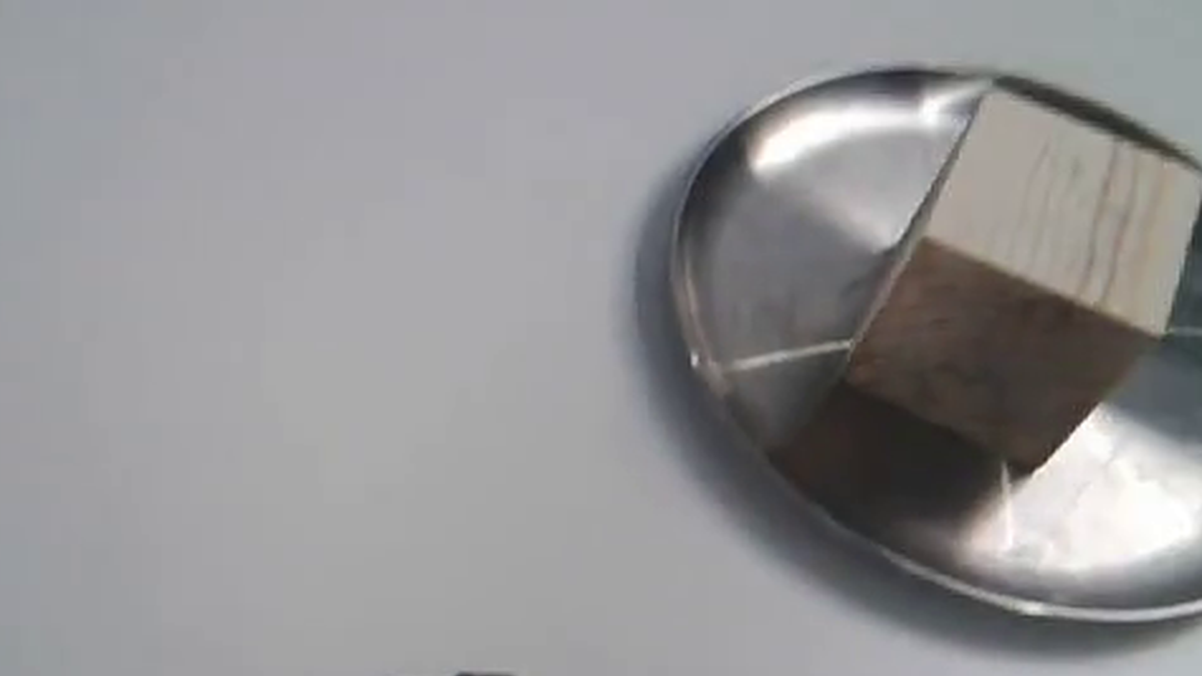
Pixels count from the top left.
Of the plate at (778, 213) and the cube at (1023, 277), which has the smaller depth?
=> The nearer one is the cube.
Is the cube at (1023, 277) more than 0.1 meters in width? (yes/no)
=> No.
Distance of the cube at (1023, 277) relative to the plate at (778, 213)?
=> approx 12.4 centimeters
